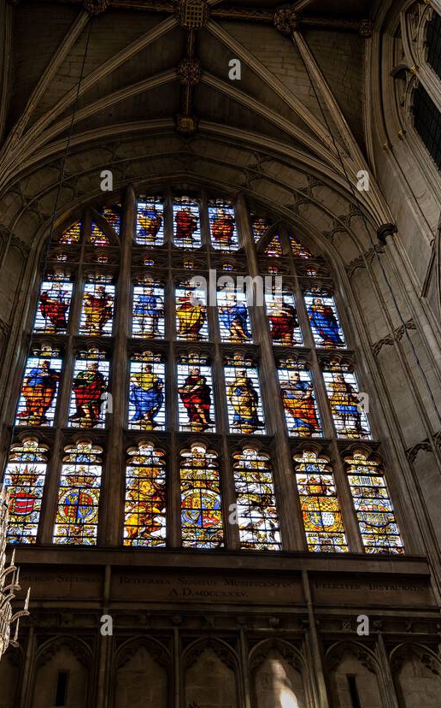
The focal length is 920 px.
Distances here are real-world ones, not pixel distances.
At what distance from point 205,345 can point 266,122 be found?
6477 mm

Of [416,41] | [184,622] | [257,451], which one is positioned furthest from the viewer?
[416,41]

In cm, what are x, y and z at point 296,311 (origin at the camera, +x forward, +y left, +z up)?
(1682, -141, 78)

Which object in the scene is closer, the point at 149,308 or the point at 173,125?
the point at 149,308

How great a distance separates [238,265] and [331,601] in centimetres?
801

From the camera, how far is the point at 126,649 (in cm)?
1089

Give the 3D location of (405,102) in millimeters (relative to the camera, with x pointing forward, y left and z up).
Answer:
(17009, -3470, 4722)

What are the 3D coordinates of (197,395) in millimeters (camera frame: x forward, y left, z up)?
(14723, 361, -661)

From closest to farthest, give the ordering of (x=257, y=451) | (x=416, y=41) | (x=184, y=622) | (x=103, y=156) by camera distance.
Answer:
1. (x=184, y=622)
2. (x=257, y=451)
3. (x=416, y=41)
4. (x=103, y=156)

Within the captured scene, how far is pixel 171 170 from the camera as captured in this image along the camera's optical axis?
65.7 ft

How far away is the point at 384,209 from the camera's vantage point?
676 inches

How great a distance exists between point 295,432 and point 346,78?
28.3 feet

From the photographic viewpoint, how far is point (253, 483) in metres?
13.3

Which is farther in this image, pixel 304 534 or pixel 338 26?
pixel 338 26

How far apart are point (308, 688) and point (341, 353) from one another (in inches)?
258

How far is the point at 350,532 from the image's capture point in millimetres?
12673

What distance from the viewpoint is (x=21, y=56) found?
18.5 meters

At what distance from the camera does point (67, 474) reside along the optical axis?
43.0 ft

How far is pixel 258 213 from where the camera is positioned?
19455 millimetres

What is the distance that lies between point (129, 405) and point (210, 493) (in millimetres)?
2189

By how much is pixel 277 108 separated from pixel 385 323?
630cm

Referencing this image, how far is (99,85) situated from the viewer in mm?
19121

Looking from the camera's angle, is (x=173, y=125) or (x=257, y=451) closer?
(x=257, y=451)
